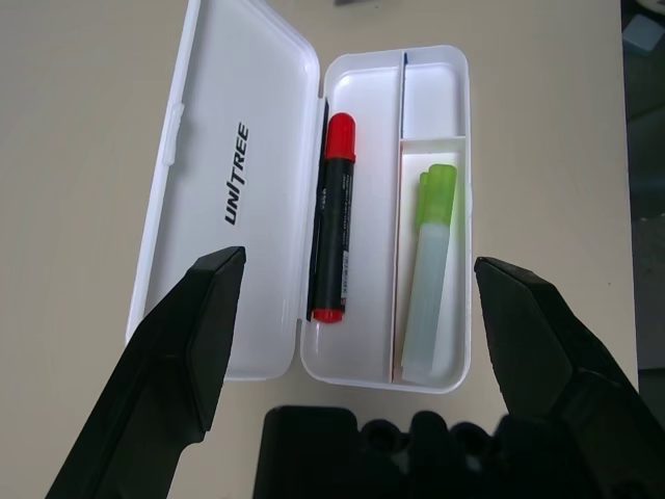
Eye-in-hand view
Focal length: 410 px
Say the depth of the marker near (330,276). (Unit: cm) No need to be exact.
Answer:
22 centimeters
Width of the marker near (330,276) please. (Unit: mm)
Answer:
16 millimeters
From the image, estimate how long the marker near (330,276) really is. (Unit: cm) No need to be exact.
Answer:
12 centimeters
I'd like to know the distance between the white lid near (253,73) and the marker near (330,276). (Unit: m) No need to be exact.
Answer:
0.12 meters
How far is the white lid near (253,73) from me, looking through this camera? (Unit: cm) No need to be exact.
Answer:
22 centimeters
